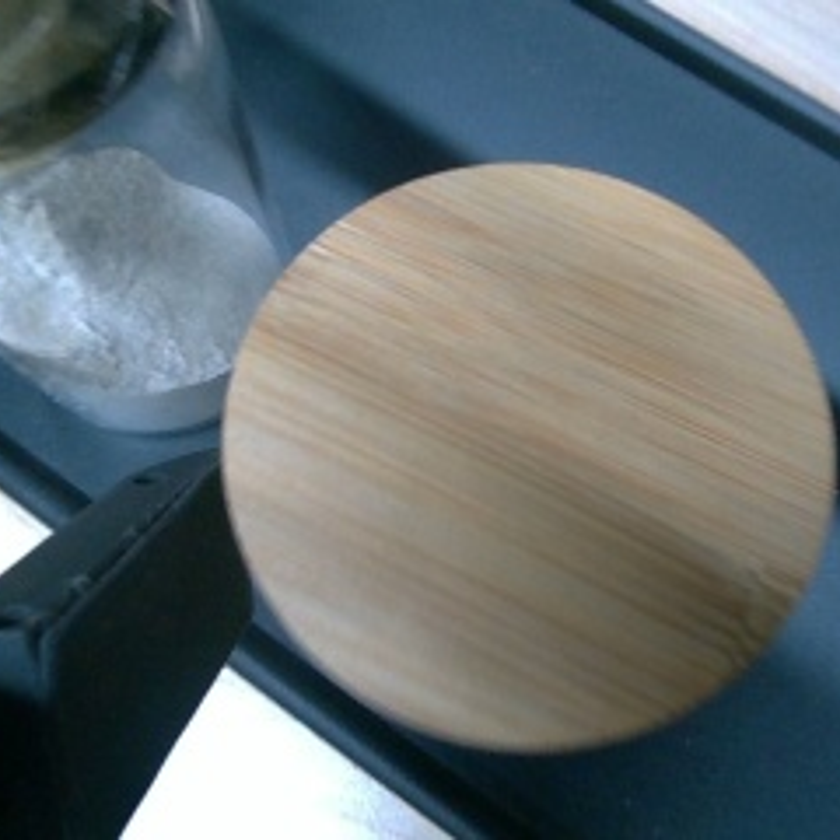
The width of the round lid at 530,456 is 0.067 metres.
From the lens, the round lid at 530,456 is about 0.083 metres away.
